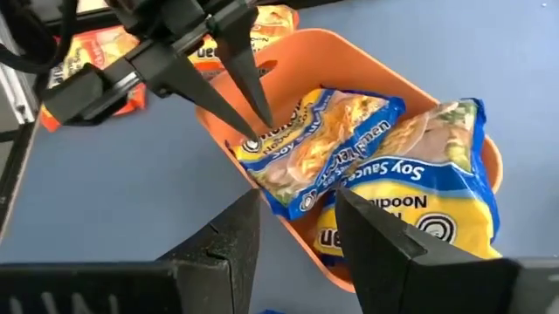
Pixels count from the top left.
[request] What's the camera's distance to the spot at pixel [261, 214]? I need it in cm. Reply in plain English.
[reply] The camera sees the spot at pixel [261, 214] at a depth of 25.8 cm.
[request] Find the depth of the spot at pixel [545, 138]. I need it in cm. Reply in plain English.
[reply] In camera coordinates, the spot at pixel [545, 138] has a depth of 27.2 cm.
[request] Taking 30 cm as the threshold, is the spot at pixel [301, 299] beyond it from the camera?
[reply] No.
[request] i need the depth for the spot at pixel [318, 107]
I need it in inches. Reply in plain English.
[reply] The spot at pixel [318, 107] lies at roughly 9.5 in from the camera.
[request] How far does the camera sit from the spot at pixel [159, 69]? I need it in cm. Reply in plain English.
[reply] The spot at pixel [159, 69] lies at roughly 16.4 cm from the camera.
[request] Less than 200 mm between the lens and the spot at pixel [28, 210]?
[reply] No.
